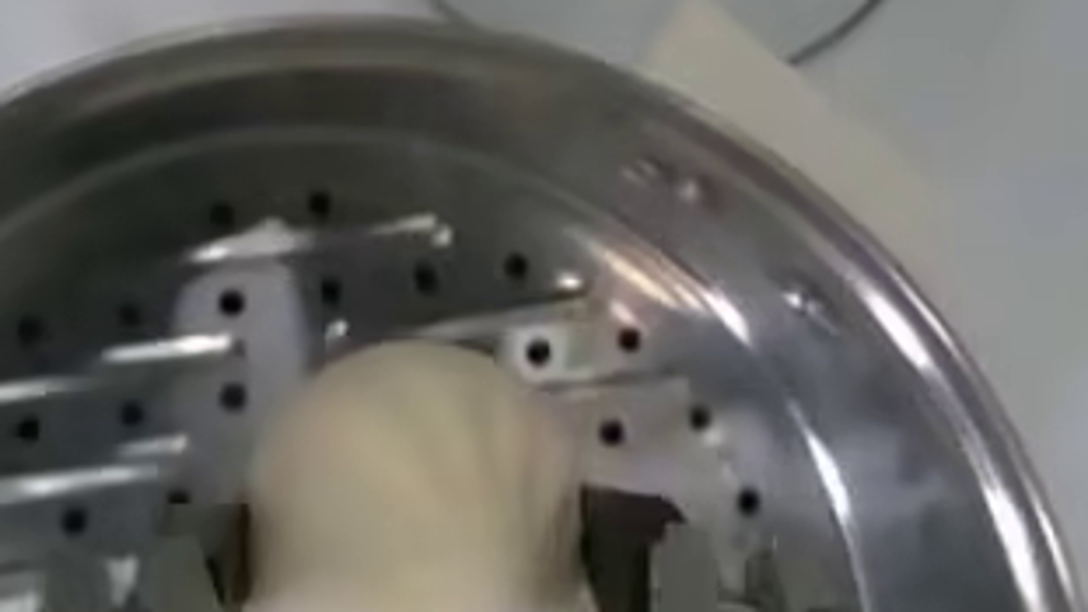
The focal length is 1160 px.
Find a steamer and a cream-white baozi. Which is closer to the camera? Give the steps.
Steamer: at (907, 449), depth ≈ 26.6 cm
Cream-white baozi: at (411, 473), depth ≈ 21.7 cm
Compare the depths: 21.7 < 26.6
Answer: cream-white baozi
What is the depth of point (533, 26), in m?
0.471
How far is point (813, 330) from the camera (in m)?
0.274
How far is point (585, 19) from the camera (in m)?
0.476
